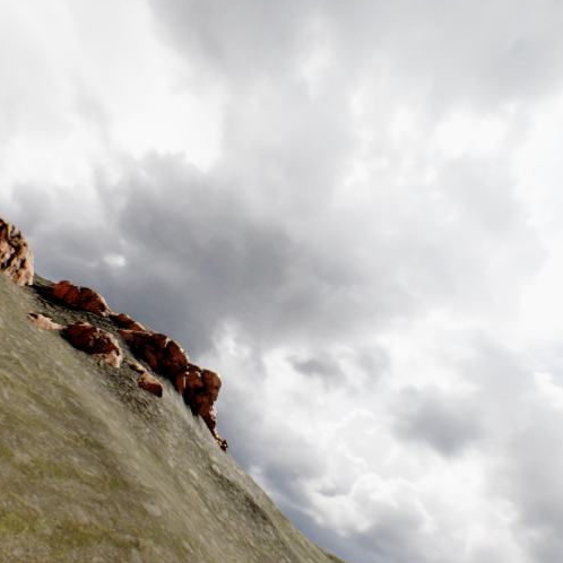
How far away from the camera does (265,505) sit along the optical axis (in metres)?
42.5

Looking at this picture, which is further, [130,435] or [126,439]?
[130,435]

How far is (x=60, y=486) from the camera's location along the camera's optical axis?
11879mm

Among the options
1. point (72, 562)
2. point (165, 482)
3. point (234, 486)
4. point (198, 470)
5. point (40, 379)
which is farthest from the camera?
point (234, 486)

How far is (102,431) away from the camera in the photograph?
19559mm

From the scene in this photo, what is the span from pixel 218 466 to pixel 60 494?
26172 millimetres

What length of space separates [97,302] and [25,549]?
4467 cm

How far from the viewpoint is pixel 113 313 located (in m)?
49.9

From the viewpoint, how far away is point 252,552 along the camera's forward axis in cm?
2475

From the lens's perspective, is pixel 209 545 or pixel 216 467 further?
pixel 216 467

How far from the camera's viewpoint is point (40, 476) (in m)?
11.5

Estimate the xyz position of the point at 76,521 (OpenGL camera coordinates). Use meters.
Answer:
(-6.73, -7.86, -10.79)

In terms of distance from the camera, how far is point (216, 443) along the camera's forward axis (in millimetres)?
50778

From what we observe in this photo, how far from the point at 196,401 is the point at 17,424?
140 ft

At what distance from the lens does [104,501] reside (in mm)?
13044

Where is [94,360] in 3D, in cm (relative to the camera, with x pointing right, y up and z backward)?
(-1853, -785, -3403)

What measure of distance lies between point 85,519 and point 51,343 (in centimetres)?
2329

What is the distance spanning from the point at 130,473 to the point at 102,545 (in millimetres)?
6577

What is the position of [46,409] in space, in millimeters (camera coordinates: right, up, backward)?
(-11862, -6506, -17064)

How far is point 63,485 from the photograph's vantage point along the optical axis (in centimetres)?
1209

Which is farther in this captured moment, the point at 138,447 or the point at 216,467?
the point at 216,467

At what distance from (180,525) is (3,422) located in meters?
8.89

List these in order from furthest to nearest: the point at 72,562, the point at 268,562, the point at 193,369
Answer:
the point at 193,369 > the point at 268,562 > the point at 72,562
